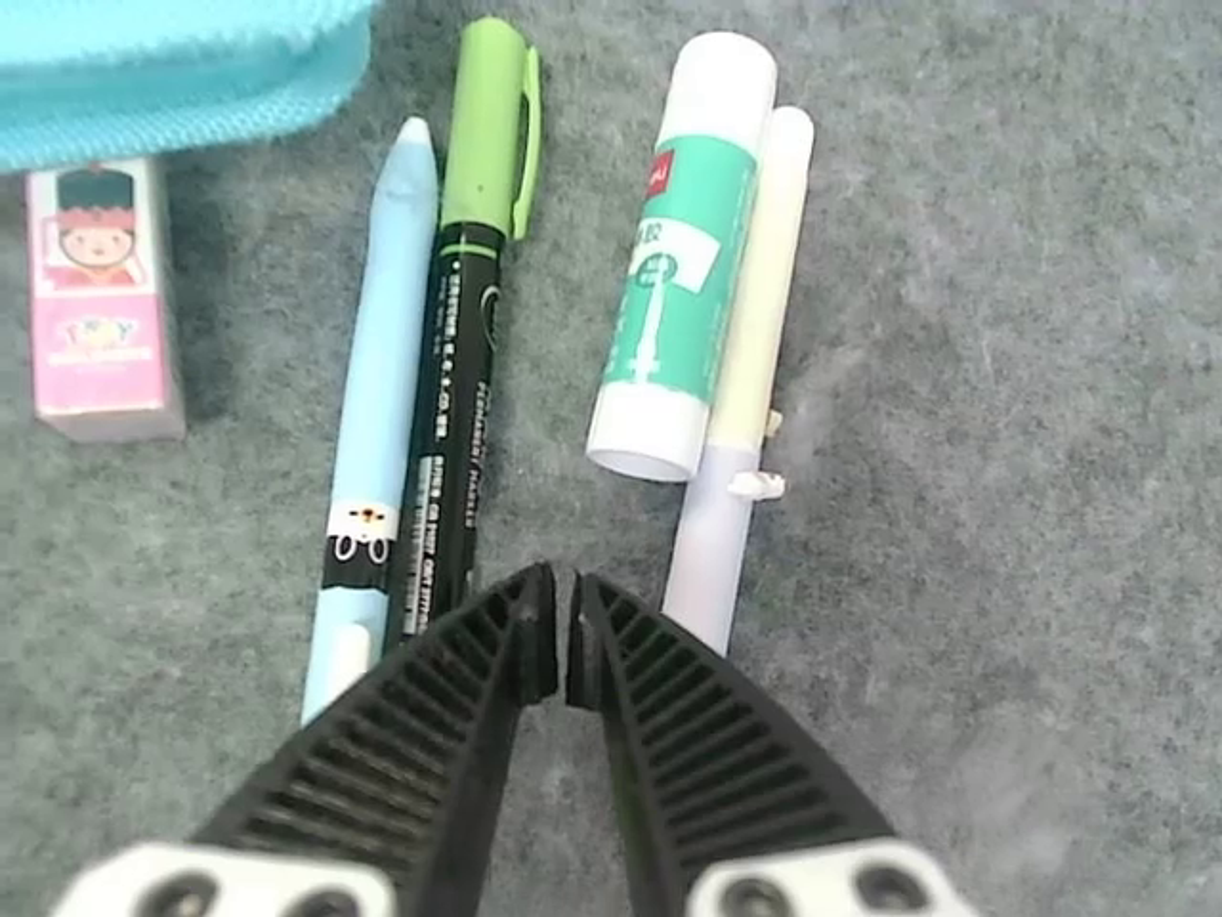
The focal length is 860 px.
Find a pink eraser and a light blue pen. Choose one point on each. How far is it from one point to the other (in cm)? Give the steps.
Pink eraser: at (102, 295), depth ≈ 12.3 cm
Light blue pen: at (371, 400), depth ≈ 13.8 cm
Offset in the image plane ≈ 3.7 cm
Depth offset = 13.8 − 12.3 = 1.5 cm
Total distance = √(offset in the image plane² + depth offset²) = √(3.7² + 1.5²) = 4.0 cm
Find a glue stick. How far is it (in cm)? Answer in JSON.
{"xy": [676, 258], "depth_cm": 15.0}
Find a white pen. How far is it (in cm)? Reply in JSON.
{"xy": [745, 371], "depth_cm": 15.5}
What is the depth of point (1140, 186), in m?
0.20
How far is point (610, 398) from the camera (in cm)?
14.5
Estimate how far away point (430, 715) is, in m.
0.10
